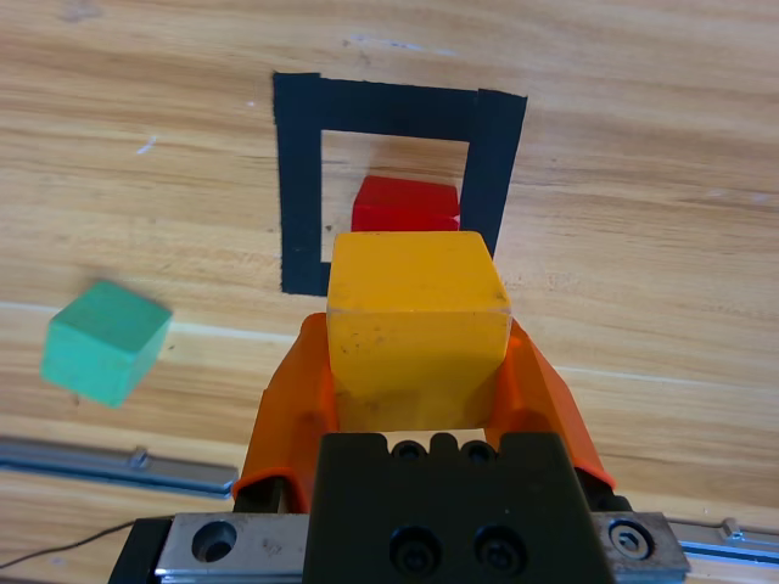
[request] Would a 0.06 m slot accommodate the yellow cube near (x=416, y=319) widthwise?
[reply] yes
